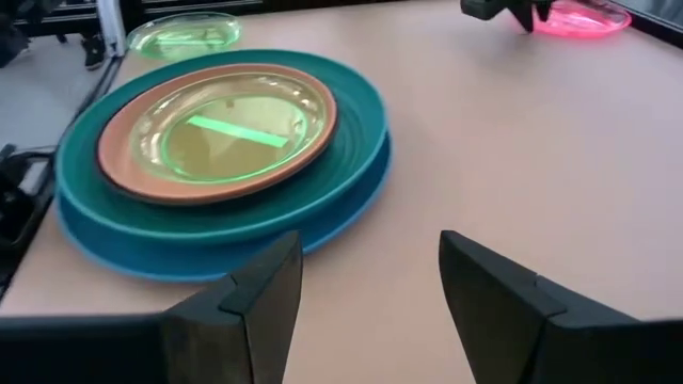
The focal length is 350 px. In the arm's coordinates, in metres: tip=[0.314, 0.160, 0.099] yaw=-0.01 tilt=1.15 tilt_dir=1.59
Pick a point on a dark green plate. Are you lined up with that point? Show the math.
Dark green plate: at (352, 107)
Where the gripper would land if it went straight down: (378, 370)
Error right in the image: about -0.008 m
Error up in the image: about 0.210 m
Image right, in the arm's axes = (cos(yaw), sin(yaw)) = (cos(-0.01), sin(-0.01)) = (1.000, -0.010)
Image up, in the arm's axes = (-sin(yaw), cos(yaw)) = (0.010, 1.000)
Move = error right * image right + error up * image up = -0.008 * (1.000, -0.010) + 0.210 * (0.010, 1.000) = (-0.006, 0.210) m
Goal = tip + move = (0.314, 0.160) + (-0.006, 0.210) = (0.308, 0.370) m
Distance to move = sqrt((-0.006)^2 + 0.210^2) = 0.210 m
Lined up (within 0.02 m)? 0.210 >= 0.02, so no
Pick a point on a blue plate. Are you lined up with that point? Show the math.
Blue plate: at (213, 244)
Where the gripper would land if it went straight down: (378, 370)
Error right in the image: about -0.091 m
Error up in the image: about 0.058 m
Image right, in the arm's axes = (cos(yaw), sin(yaw)) = (cos(-0.01), sin(-0.01)) = (1.000, -0.010)
Image up, in the arm's axes = (-sin(yaw), cos(yaw)) = (0.010, 1.000)
Move = error right * image right + error up * image up = -0.091 * (1.000, -0.010) + 0.058 * (0.010, 1.000) = (-0.090, 0.059) m
Goal = tip + move = (0.314, 0.160) + (-0.090, 0.059) = (0.224, 0.219) m
Distance to move = sqrt((-0.090)^2 + 0.059^2) = 0.108 m
Lined up (within 0.02 m)? 0.108 >= 0.02, so no
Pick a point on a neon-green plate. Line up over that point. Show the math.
Neon-green plate: at (231, 134)
Where the gripper would land if it went straight down: (378, 370)
Error right in the image: about -0.111 m
Error up in the image: about 0.179 m
Image right, in the arm's axes = (cos(yaw), sin(yaw)) = (cos(-0.01), sin(-0.01)) = (1.000, -0.010)
Image up, in the arm's axes = (-sin(yaw), cos(yaw)) = (0.010, 1.000)
Move = error right * image right + error up * image up = -0.111 * (1.000, -0.010) + 0.179 * (0.010, 1.000) = (-0.109, 0.180) m
Goal = tip + move = (0.314, 0.160) + (-0.109, 0.180) = (0.205, 0.340) m
Distance to move = sqrt((-0.109)^2 + 0.180^2) = 0.210 m
Already lined up (within 0.02 m)? 0.210 >= 0.02, so no
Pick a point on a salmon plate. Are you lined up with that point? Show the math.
Salmon plate: at (144, 170)
Where the gripper would land if it went straight down: (378, 370)
Error right in the image: about -0.158 m
Error up in the image: about 0.124 m
Image right, in the arm's axes = (cos(yaw), sin(yaw)) = (cos(-0.01), sin(-0.01)) = (1.000, -0.010)
Image up, in the arm's axes = (-sin(yaw), cos(yaw)) = (0.010, 1.000)
Move = error right * image right + error up * image up = -0.158 * (1.000, -0.010) + 0.124 * (0.010, 1.000) = (-0.157, 0.126) m
Goal = tip + move = (0.314, 0.160) + (-0.157, 0.126) = (0.157, 0.286) m
Distance to move = sqrt((-0.157)^2 + 0.126^2) = 0.201 m
Lined up (within 0.02 m)? 0.201 >= 0.02, so no
